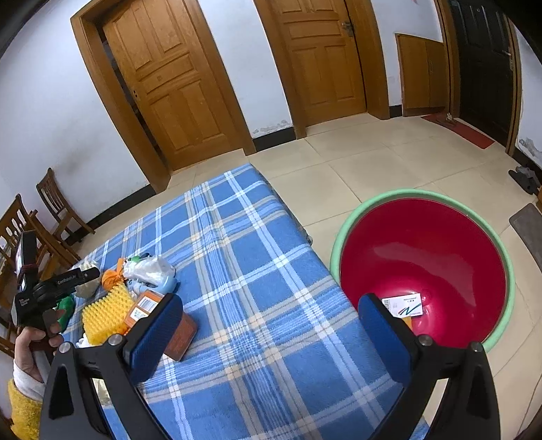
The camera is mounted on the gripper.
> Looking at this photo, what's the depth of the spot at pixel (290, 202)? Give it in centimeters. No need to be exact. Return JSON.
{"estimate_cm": 117}
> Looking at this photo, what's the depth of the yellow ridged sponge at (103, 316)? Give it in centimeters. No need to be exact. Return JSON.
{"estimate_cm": 17}
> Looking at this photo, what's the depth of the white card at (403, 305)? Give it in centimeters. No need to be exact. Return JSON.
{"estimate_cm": 35}
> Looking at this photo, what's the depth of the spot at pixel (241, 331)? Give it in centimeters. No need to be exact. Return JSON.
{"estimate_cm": 17}
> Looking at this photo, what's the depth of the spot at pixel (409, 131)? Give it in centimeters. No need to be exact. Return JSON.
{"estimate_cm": 144}
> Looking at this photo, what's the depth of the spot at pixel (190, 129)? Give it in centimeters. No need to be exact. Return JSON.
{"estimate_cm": 174}
